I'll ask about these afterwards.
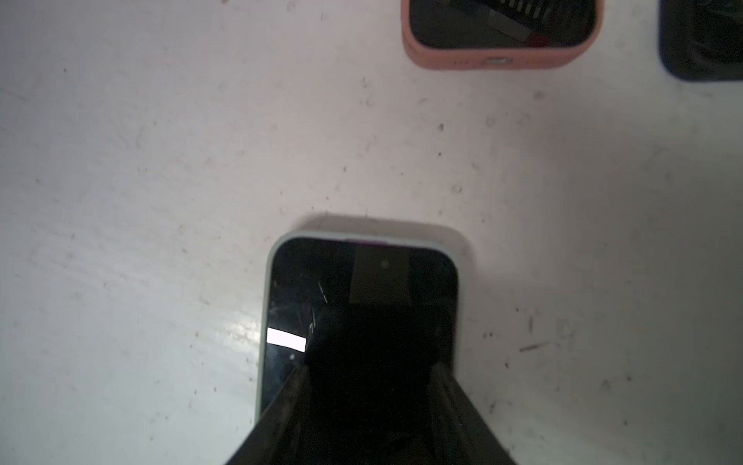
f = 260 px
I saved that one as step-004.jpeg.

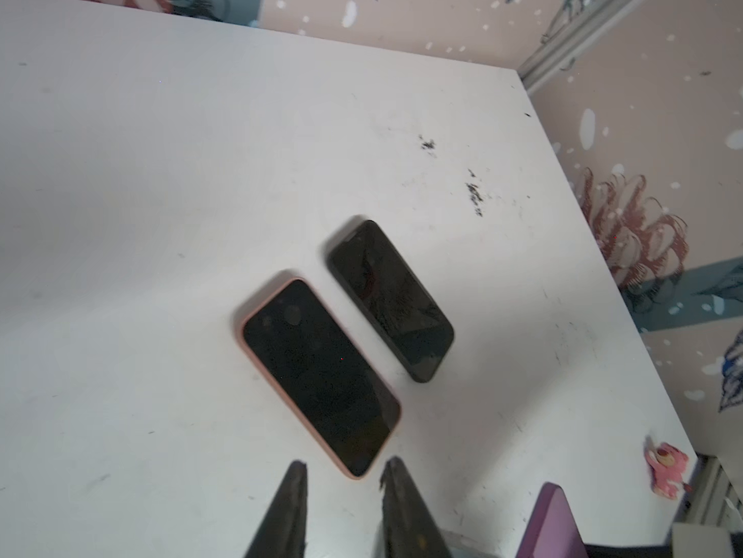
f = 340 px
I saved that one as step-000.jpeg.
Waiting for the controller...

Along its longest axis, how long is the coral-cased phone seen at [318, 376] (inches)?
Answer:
5.8 inches
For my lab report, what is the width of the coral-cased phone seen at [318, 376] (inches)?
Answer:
2.8 inches
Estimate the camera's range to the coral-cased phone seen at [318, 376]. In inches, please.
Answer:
10.7 inches
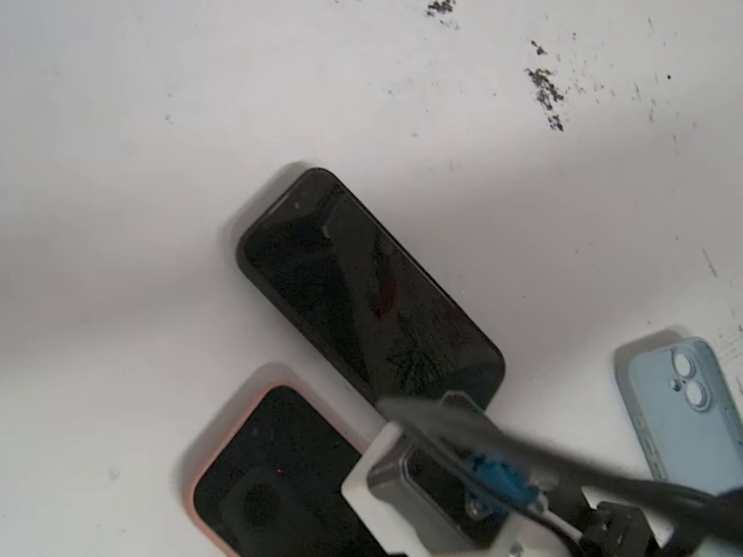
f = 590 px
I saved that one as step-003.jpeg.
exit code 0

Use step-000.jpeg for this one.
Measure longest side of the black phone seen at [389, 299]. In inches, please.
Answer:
5.9 inches
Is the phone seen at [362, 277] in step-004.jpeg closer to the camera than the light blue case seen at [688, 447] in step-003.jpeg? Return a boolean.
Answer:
true
